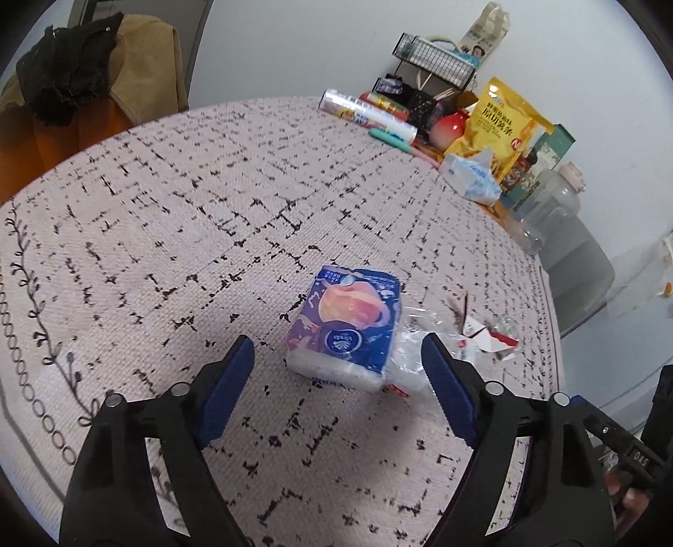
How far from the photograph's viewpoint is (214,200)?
19.3cm

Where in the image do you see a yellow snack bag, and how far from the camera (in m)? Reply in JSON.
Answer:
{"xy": [499, 122], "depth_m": 0.478}

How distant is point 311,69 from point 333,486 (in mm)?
1242

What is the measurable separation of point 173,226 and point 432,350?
7.29 inches

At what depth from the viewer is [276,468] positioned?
0.330 ft

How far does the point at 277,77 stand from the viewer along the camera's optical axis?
3.091 feet

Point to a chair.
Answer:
[70,132]

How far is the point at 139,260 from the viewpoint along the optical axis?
136mm

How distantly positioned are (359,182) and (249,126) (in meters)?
0.171

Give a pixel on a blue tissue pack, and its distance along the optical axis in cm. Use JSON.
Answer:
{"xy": [345, 324], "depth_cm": 14.0}

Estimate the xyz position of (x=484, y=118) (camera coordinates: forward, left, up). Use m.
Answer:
(0.486, -0.370, 0.376)

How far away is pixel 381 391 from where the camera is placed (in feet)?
0.497

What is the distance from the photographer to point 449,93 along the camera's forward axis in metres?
0.599

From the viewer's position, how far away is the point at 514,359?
0.735 ft

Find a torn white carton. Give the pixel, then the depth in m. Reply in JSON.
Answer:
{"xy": [484, 337], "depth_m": 0.213}

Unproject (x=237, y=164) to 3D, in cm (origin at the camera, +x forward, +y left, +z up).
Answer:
(23.5, 10.1, 10.8)

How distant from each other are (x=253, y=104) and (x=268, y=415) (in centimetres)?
44.5

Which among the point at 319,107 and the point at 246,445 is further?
the point at 319,107

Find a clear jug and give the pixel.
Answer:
(551,206)

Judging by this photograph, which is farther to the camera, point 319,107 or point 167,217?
point 319,107

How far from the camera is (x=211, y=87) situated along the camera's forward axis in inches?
43.65

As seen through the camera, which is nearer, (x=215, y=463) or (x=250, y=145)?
(x=215, y=463)

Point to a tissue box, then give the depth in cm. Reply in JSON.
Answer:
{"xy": [473, 177], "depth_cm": 40.8}
